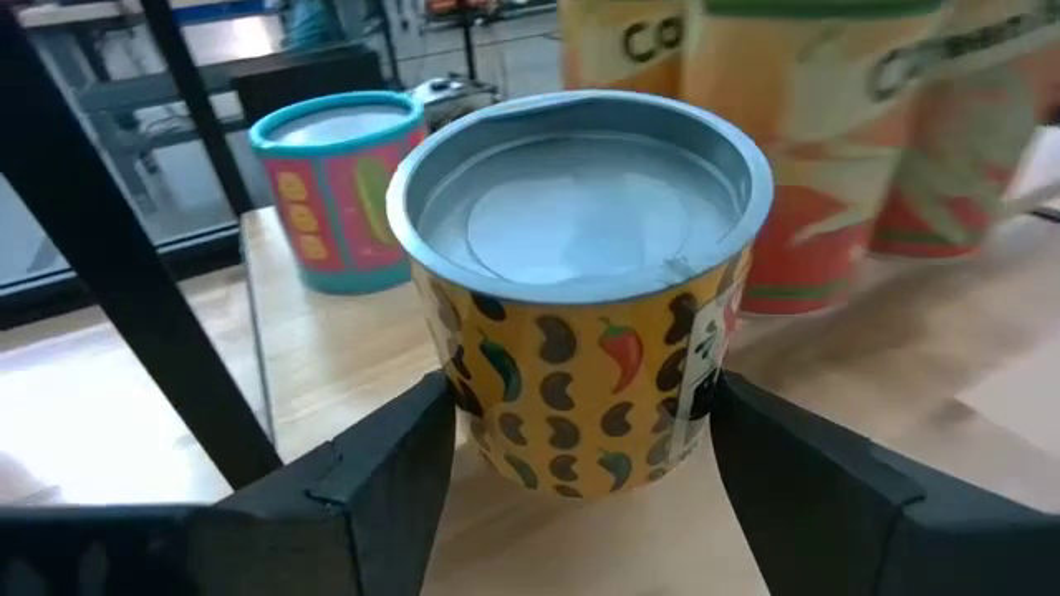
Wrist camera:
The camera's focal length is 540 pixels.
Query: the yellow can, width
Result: Approximately 53 millimeters
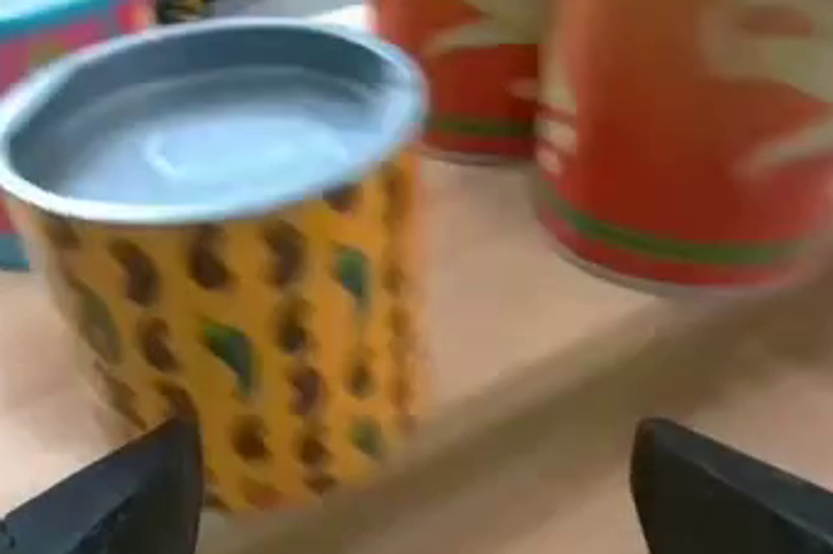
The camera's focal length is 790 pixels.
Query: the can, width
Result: Approximately 51 millimeters
